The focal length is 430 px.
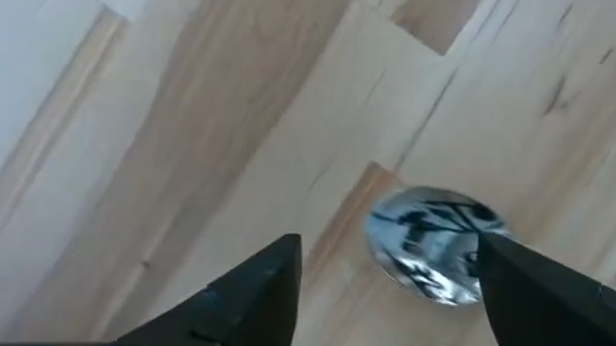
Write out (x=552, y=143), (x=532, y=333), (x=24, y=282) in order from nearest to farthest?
(x=532, y=333) → (x=552, y=143) → (x=24, y=282)

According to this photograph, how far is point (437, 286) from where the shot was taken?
0.138 metres

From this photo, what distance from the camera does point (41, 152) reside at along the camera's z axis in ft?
0.503

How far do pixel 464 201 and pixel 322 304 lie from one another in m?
0.058

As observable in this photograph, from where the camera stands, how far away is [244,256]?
14.7cm

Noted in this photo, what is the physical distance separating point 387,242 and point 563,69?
0.262 ft

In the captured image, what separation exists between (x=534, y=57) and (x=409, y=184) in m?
0.057

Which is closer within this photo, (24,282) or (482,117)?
(482,117)

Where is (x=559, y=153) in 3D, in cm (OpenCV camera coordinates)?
(8.2, -0.6, 13.2)

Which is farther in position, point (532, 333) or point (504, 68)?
point (504, 68)

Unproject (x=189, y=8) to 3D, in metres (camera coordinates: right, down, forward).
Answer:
(-0.038, -0.053, 0.145)

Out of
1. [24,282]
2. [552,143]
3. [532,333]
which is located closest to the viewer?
[532,333]

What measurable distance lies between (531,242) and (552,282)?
70 mm

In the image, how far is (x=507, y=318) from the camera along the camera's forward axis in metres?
0.085

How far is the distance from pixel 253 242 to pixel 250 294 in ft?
0.245

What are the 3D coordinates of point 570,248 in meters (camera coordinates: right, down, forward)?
(0.087, 0.025, 0.133)

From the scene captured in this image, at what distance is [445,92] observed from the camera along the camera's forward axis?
13.6 cm

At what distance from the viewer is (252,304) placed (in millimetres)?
69

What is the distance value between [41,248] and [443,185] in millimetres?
137

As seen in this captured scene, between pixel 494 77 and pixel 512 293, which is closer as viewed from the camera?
pixel 512 293

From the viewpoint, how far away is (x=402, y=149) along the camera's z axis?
139mm

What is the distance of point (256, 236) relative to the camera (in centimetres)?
14.6

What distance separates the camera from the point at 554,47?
131 mm
